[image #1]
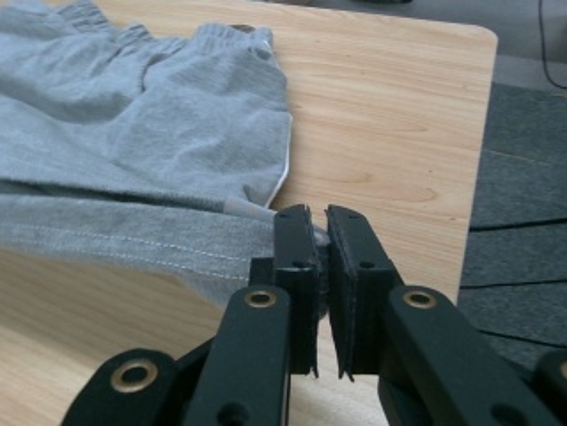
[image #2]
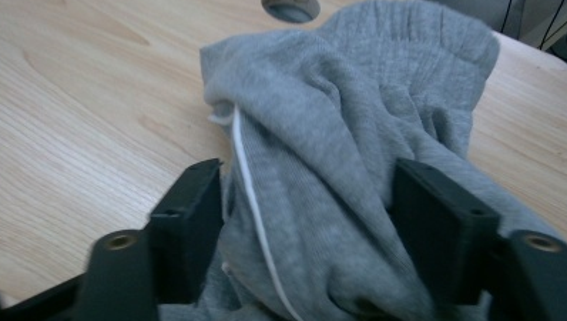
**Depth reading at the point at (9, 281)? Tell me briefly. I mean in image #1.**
8.8 inches or so.

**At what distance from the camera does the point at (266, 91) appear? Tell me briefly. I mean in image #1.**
Somewhere near 12.0 inches.

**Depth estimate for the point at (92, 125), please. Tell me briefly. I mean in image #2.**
Around 7.0 inches.

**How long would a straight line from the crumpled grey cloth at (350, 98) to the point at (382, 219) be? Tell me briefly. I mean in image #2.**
About 1.8 inches apart.

